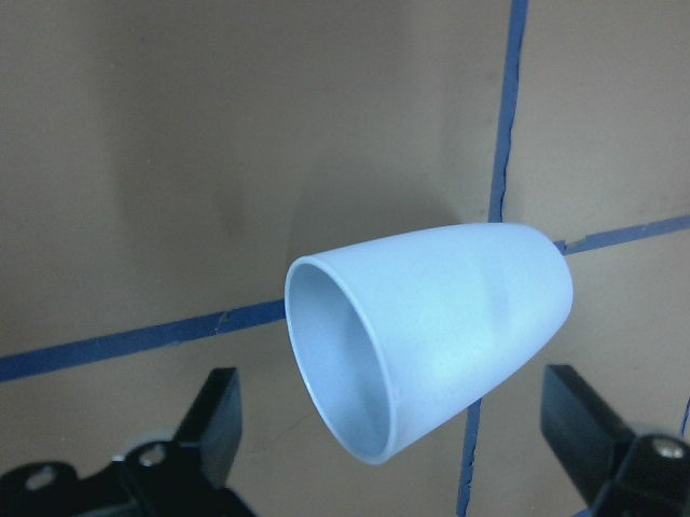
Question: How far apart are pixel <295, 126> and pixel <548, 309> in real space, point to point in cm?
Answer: 12.1 cm

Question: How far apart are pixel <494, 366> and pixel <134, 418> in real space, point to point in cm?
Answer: 14.3 cm

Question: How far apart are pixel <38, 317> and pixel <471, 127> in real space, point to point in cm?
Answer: 19.1 cm

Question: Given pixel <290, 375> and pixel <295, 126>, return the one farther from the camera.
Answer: Pixel <290, 375>

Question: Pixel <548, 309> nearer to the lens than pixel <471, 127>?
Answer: Yes

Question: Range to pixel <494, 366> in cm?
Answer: 18.0 cm

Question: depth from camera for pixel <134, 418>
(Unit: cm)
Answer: 20.3 cm

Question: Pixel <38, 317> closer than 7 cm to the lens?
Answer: No

